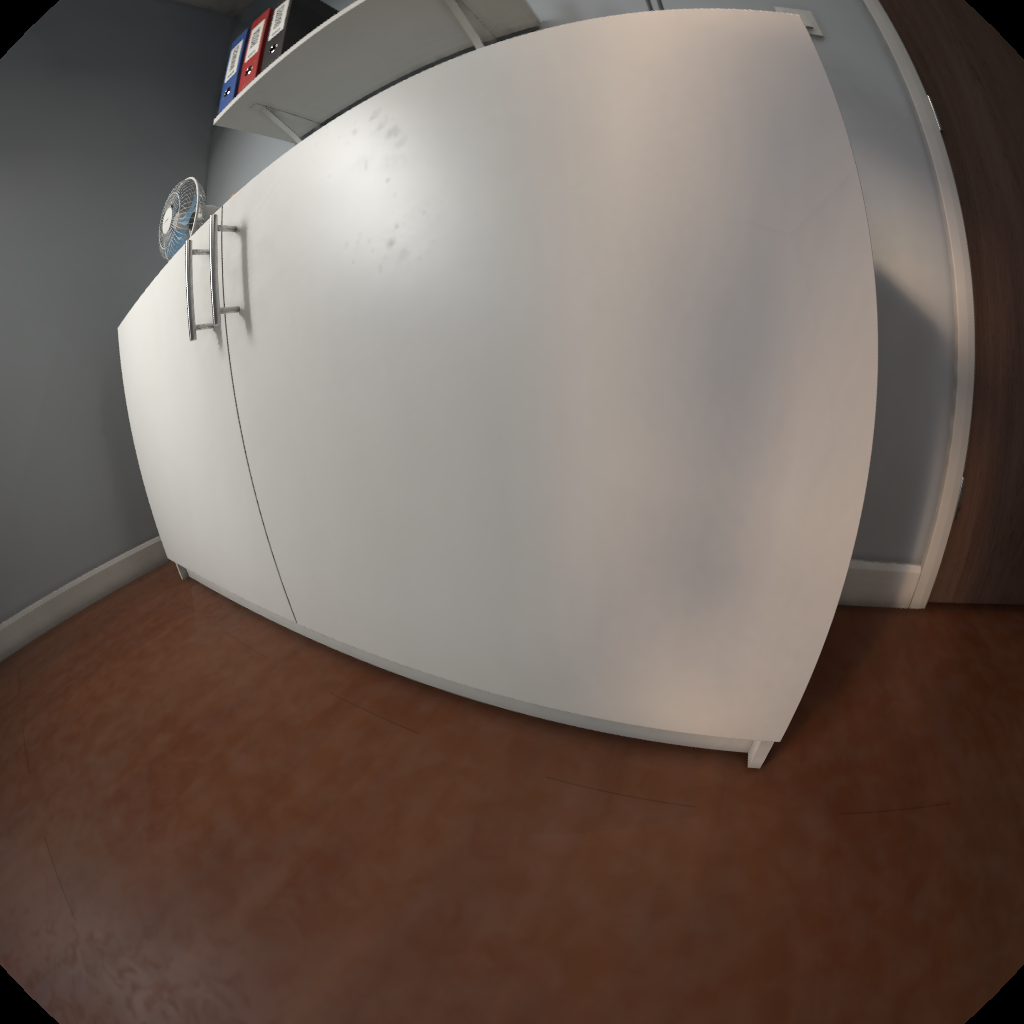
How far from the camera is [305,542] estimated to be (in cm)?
53.8

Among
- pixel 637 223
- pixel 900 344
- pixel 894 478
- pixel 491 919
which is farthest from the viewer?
pixel 894 478

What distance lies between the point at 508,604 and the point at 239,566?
593 mm

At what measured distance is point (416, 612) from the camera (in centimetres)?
48.4

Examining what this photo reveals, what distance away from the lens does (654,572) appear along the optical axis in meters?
0.34

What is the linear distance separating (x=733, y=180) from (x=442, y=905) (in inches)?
26.86

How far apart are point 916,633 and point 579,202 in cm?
91.3

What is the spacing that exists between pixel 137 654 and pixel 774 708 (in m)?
1.20

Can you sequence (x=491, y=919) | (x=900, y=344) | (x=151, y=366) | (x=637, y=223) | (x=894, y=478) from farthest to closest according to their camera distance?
(x=151, y=366) → (x=894, y=478) → (x=900, y=344) → (x=491, y=919) → (x=637, y=223)

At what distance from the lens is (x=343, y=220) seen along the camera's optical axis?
331mm

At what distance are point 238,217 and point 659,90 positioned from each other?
0.55 meters

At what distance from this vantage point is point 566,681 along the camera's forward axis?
0.42 meters

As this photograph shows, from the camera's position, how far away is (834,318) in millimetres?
205

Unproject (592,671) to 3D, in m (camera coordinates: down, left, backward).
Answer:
(0.167, -0.084, -0.405)

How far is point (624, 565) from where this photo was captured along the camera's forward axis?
1.139ft

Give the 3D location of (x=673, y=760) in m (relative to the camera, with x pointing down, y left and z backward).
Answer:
(0.317, -0.206, -0.431)

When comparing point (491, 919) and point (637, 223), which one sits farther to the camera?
point (491, 919)

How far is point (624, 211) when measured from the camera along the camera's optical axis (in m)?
0.24

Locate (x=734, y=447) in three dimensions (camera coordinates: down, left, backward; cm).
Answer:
(-4.8, -16.6, -27.4)

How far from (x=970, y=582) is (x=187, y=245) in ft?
5.28

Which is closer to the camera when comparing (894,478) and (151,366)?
(894,478)

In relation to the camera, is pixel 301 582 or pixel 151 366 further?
pixel 151 366

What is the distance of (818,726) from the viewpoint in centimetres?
41.3
